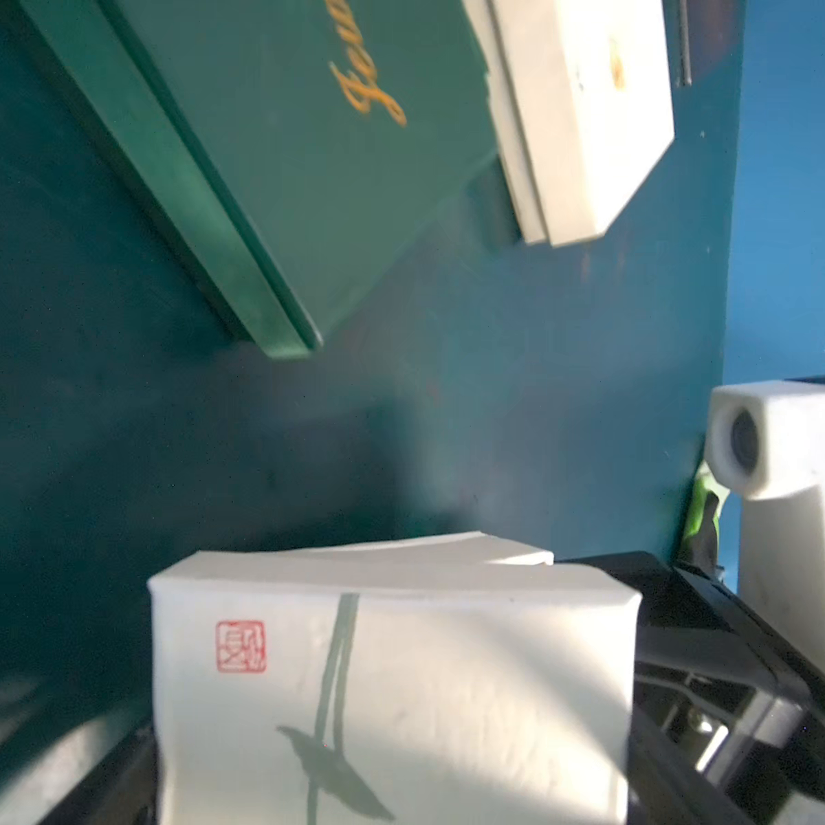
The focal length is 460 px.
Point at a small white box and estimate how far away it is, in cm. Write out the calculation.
Pixel: (404, 691)
Opposite edges: (154, 688), (631, 686)
Apparent size = √((631 - 154)² + (688 - 686)²) = 477 px
True size ≈ 7.8 cm
Distance = focal length · true size / apparent size = 460 · 7.8 / 477 = 7.5 cm
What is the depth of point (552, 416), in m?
0.229
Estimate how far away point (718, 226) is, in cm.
40.5
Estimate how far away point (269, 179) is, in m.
0.078
